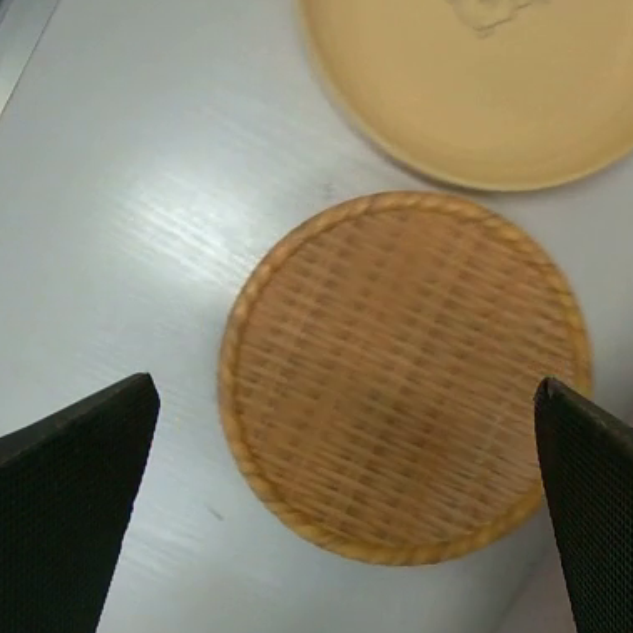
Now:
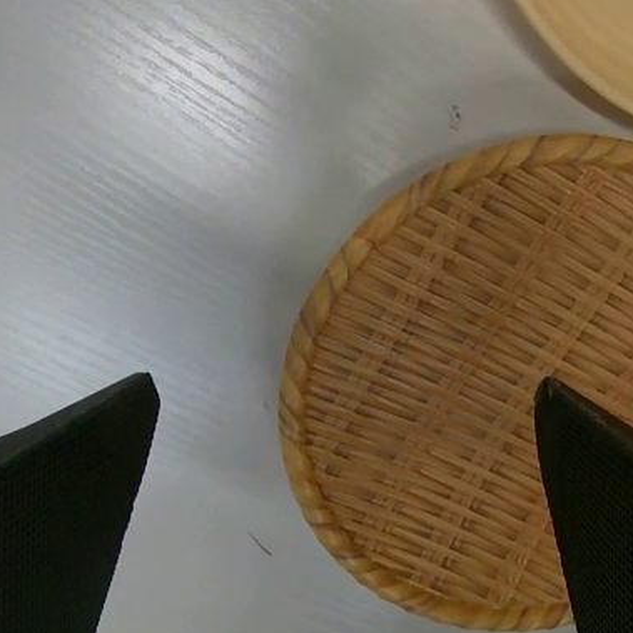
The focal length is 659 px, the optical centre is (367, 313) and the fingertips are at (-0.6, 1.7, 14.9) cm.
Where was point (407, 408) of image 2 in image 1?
[311, 389]
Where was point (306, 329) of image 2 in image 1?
[232, 329]
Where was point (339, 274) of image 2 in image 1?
[253, 291]
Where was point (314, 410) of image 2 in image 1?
[242, 388]
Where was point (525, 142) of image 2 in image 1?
[365, 198]
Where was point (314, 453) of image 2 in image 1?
[244, 420]
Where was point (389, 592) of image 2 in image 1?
[305, 530]
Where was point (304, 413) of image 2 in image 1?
[235, 390]
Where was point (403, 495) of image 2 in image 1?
[313, 456]
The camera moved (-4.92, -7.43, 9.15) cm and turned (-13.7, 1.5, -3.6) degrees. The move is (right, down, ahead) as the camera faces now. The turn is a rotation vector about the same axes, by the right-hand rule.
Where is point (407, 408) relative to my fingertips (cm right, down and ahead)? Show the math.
Same point in image 1: (311, 389)
Lens distortion: small
Corrected for the turn = (311, 389) rotated by (13.7, -1.5, 3.6) degrees = (294, 227)
Shift in y = 227 − 408 = -181 px
Pixels from centre = 227 − 313 = -86 px
Depth = (focal length × move down − pixels from centre × move ahead) / shift = (659 × (-7.43) − (-86) × 9.15) / (-181) = (-4896.37 − (-786.9)) / (-181) = -4109.47 / (-181) = 22.7 cm
Right of the camera = (x − centre x) × depth / focal length = (407 − 367) × 22.7 / 659 = 1.4 cm
Down from the camera = (y − centre y) × depth / focal length = (408 − 313) × 22.7 / 659 = 3.3 cm
Offset = (right, down, depth) − fingertips = (1.4, 3.3, 22.7) − (-0.6, 1.7, 14.9) = (2.0, 1.6, 7.8) cm
Between the fingers? no
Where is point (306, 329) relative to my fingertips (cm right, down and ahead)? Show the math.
Same point in image 1: (232, 329)
Lens distortion: small
Corrected for the turn = (232, 329) rotated by (13.7, -1.5, 3.6) degrees = (215, 159)
Shift in y = 159 − 329 = -170 px
Pixels from centre = 159 − 313 = -154 px
Depth = (focal length × move down − pixels from centre × move ahead) / shift = (659 × (-7.43) − (-154) × 9.15) / (-170) = (-4896.37 − (-1409.1)) / (-170) = -3487.27 / (-170) = 20.5 cm
Right of the camera = (x − centre x) × depth / focal length = (306 − 367) × 20.5 / 659 = -1.9 cm
Down from the camera = (y − centre y) × depth / focal length = (329 − 313) × 20.5 / 659 = 0.5 cm
Offset = (right, down, depth) − fingertips = (-1.9, 0.5, 20.5) − (-0.6, 1.7, 14.9) = (-1.3, -1.2, 5.6) cm
Between the fingers? no
